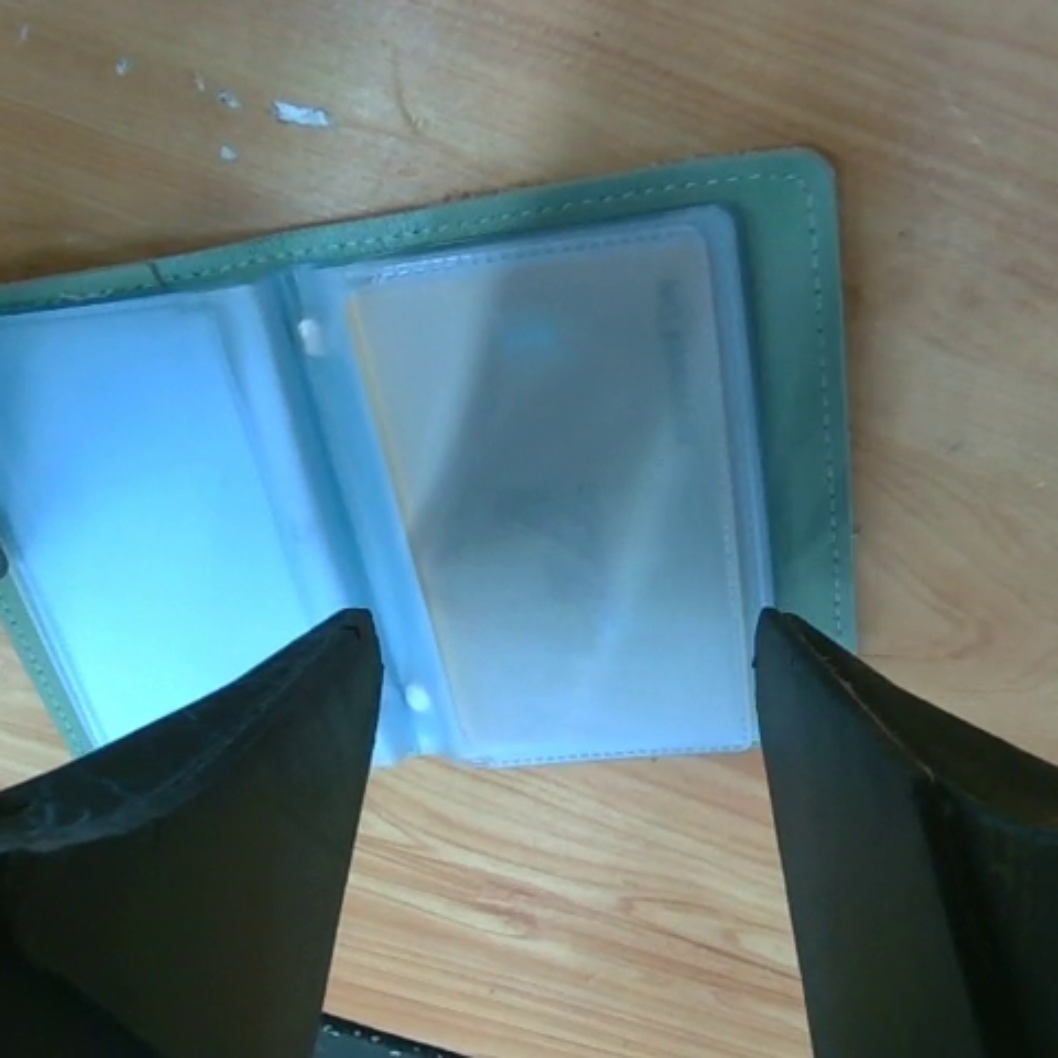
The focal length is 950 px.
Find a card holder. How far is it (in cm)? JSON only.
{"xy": [435, 430], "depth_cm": 15.4}
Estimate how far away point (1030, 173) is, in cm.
12.9
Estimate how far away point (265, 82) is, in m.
0.134
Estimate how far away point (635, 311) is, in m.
0.141
